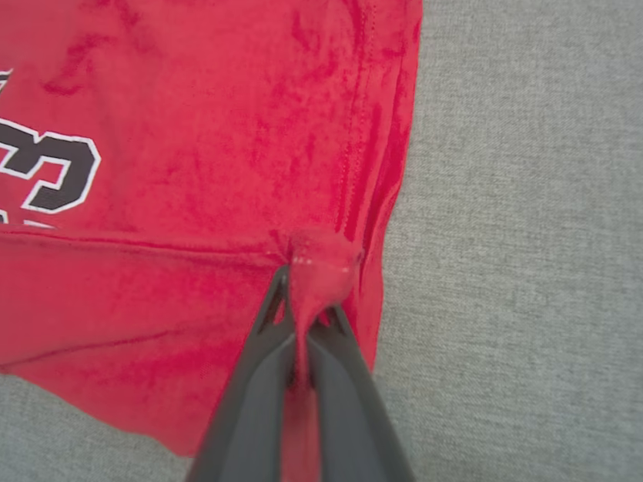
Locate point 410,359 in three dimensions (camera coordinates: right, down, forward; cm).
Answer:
(3.0, 4.0, 13.1)

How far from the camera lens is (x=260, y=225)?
0.466 ft

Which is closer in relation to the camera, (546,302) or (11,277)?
(546,302)

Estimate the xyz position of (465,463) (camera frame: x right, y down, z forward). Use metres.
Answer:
(0.045, 0.070, 0.122)

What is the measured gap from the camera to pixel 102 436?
139 mm

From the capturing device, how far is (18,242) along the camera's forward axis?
0.507ft

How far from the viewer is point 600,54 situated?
155 mm

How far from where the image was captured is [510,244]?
0.137m

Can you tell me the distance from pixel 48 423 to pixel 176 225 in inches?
3.84

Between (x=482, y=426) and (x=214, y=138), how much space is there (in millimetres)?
143

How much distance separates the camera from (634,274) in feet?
0.427

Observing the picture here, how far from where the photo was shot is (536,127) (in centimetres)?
14.8

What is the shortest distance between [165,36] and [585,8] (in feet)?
0.599

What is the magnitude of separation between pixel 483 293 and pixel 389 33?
11.0cm

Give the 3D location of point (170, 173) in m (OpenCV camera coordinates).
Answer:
(-0.063, -0.028, 0.151)

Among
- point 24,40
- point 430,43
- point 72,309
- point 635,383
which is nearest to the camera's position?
point 635,383

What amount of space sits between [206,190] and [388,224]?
72mm

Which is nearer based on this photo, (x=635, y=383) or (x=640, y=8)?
(x=635, y=383)

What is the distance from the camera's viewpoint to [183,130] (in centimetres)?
15.6

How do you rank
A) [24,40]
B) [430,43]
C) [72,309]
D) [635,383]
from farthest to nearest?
[24,40] > [430,43] > [72,309] > [635,383]

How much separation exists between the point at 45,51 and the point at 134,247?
5.20 inches

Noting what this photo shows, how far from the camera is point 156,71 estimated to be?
165mm
